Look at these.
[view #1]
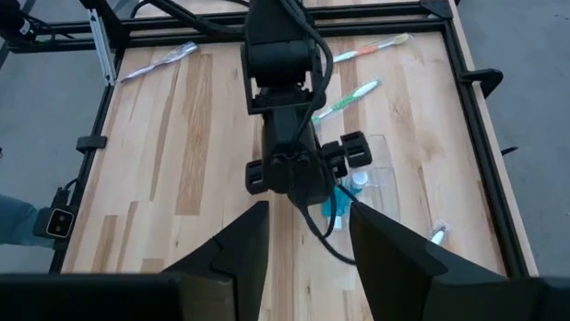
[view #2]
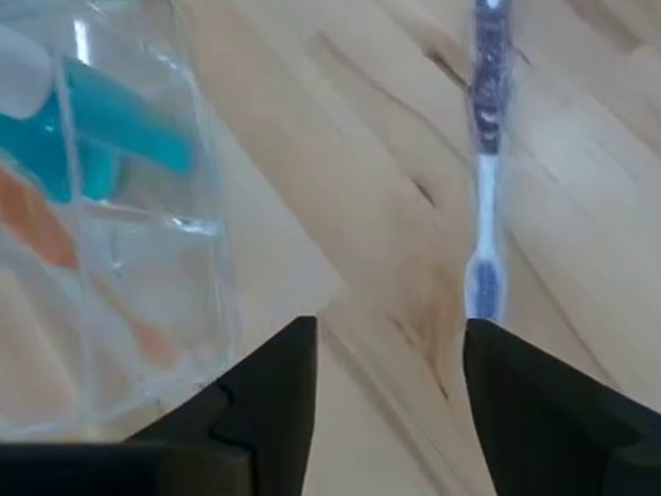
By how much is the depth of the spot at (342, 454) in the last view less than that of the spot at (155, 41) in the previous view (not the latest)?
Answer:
49 cm.
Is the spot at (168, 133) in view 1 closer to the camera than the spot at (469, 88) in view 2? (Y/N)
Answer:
N.
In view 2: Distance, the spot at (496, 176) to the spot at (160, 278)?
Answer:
Around 14 cm.
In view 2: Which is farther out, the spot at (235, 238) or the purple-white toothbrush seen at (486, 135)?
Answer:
The spot at (235, 238).
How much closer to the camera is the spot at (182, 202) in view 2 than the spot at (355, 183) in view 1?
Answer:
25 cm.
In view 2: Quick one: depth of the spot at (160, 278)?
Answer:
Around 23 cm.
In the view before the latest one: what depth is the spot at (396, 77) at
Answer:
Around 62 cm.
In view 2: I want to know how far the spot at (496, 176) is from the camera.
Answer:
Around 19 cm.
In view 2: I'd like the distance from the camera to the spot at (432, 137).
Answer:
Around 19 cm.
